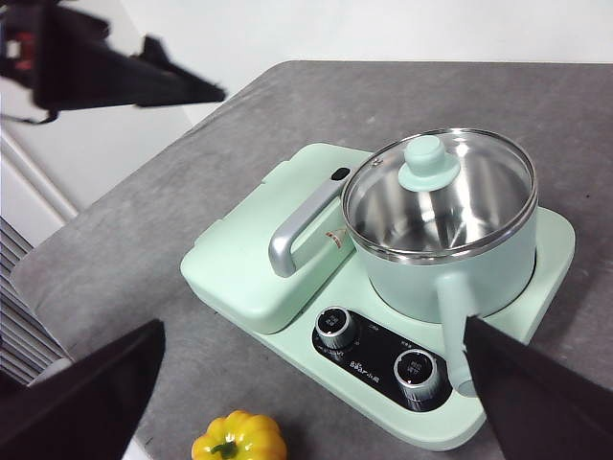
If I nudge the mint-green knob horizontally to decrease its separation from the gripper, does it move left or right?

left

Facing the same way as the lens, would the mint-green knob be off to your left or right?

right

